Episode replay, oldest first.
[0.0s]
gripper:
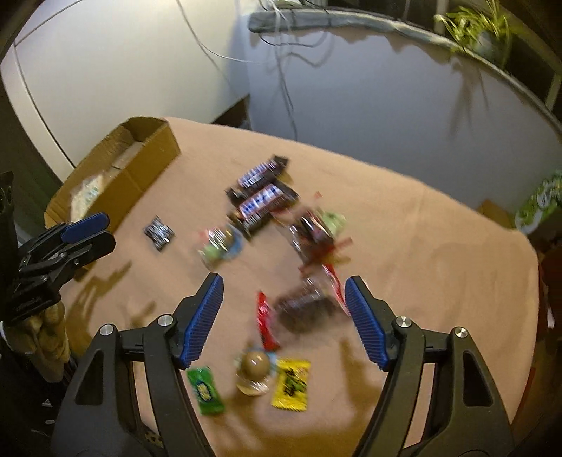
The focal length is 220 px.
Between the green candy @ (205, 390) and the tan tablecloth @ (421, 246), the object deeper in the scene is the tan tablecloth.
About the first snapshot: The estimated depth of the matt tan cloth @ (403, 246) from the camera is 0.21m.
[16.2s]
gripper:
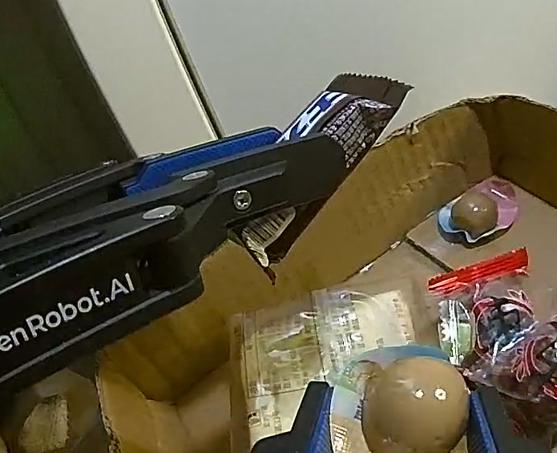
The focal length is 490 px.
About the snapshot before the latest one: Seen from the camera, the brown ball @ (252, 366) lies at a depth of 0.15m.
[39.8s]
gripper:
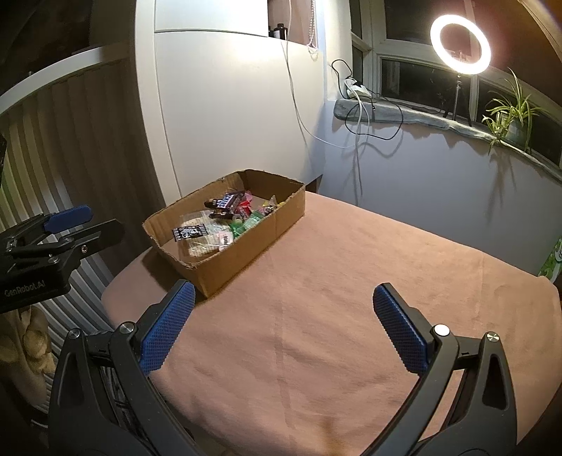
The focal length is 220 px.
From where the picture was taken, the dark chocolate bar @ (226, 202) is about 0.34m away.
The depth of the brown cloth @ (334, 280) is 0.28m.
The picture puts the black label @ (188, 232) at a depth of 0.28m.
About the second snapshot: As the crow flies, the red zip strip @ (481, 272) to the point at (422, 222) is 0.08m.
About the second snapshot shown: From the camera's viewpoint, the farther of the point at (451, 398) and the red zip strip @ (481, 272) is the red zip strip @ (481, 272).
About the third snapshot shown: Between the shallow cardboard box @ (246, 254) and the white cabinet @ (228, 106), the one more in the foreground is the shallow cardboard box.
